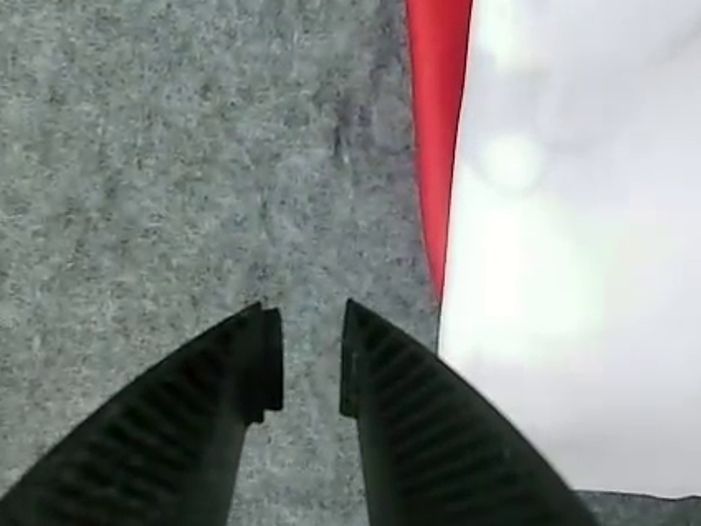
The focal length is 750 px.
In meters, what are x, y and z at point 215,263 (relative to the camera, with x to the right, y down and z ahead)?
(-0.044, 0.000, 0.245)

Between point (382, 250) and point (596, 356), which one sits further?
point (382, 250)

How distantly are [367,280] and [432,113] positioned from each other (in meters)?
0.059

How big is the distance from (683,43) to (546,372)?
0.282 feet

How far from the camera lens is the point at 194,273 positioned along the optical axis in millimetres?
246

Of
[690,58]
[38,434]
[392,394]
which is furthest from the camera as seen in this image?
[38,434]

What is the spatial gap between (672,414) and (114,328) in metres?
0.171

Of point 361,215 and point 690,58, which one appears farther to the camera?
point 361,215

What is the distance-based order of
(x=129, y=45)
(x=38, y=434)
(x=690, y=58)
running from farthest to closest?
(x=38, y=434)
(x=129, y=45)
(x=690, y=58)

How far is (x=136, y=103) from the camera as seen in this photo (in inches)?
9.15

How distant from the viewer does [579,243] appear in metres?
0.188

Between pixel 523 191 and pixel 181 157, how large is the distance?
110 mm

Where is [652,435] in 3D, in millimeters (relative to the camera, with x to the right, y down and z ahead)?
(76, 43, 194)

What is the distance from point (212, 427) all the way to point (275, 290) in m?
0.145

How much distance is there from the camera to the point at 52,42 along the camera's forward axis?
228 millimetres

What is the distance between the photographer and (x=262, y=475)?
26.5 centimetres

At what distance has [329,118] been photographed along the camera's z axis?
0.232 metres

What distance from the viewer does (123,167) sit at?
237 millimetres

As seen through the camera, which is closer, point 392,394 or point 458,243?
point 392,394

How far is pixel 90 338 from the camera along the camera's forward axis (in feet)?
0.829

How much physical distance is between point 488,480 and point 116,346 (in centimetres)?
18.6

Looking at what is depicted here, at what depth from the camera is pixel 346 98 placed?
23.1 cm

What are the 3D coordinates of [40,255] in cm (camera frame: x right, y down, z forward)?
(-10.2, -0.2, 24.6)
